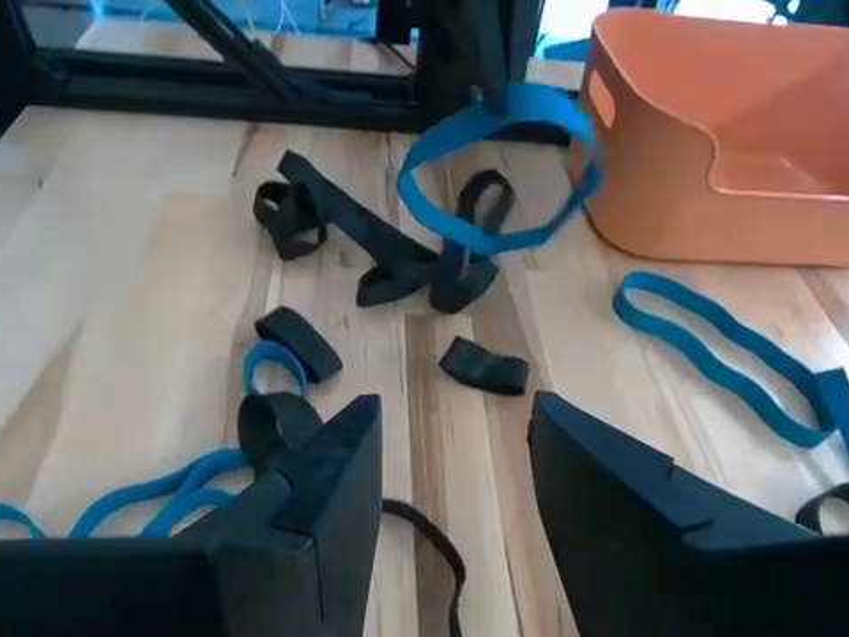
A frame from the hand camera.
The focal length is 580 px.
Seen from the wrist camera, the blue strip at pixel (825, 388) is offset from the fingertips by twenty-four centimetres right.
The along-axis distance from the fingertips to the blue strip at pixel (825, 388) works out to twenty-one centimetres.
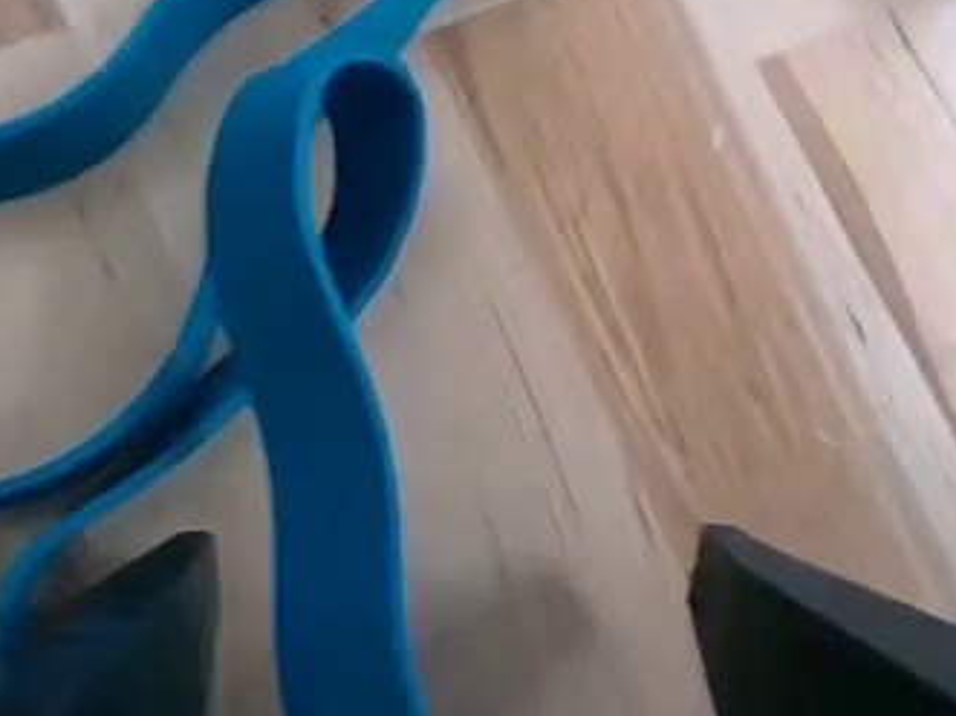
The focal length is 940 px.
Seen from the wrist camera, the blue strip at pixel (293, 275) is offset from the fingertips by two centimetres left.
